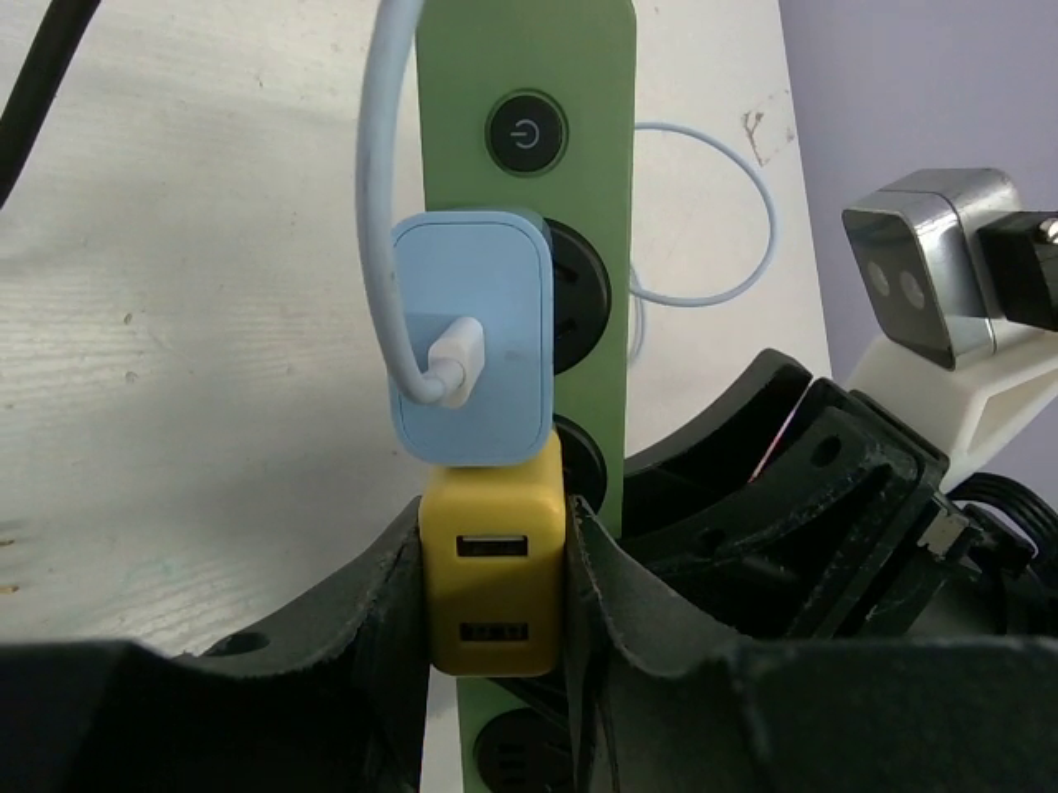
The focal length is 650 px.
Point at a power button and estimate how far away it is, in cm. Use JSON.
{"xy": [526, 128], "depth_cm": 11.7}
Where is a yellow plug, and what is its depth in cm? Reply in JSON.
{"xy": [490, 521], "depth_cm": 11.1}
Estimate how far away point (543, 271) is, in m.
0.102
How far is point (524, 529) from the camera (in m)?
0.112
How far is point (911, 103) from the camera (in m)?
0.572
